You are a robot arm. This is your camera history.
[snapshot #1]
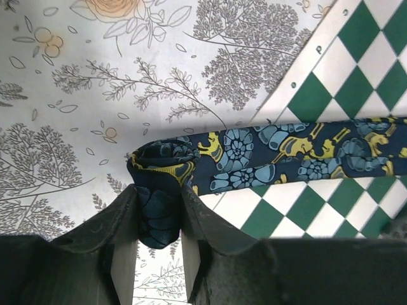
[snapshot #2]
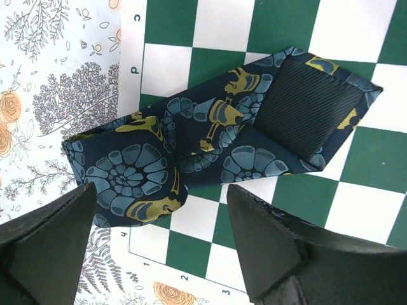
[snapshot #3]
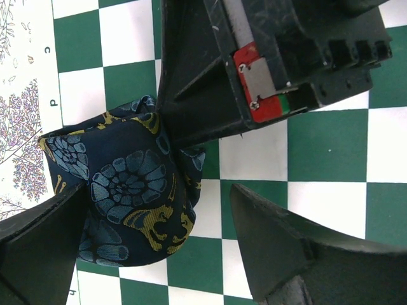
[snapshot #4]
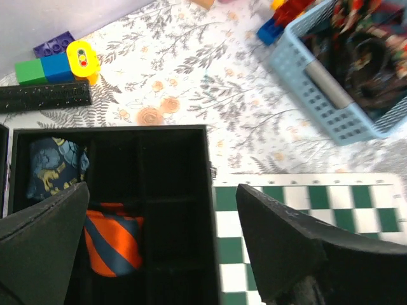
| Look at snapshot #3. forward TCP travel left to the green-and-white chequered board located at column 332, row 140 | 1.5 cm |
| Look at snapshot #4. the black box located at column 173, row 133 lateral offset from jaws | right 1.5 cm |
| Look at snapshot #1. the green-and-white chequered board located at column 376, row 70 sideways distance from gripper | right 20.1 cm |
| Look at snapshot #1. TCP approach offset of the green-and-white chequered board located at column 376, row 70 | 14.3 cm |
